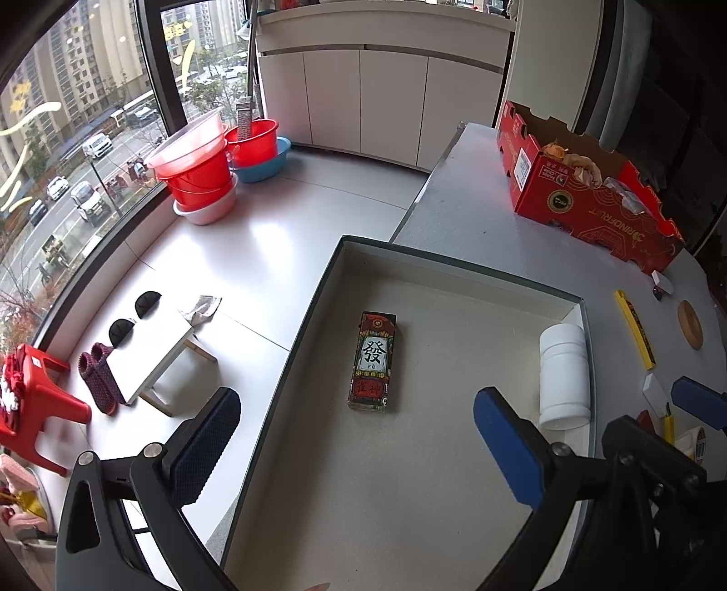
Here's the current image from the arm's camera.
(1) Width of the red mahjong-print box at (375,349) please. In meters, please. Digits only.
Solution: 0.023
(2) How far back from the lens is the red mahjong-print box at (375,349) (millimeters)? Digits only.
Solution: 178
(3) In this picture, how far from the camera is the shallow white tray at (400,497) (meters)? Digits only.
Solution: 0.138
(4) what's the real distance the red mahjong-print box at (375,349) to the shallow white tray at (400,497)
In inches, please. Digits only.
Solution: 3.8
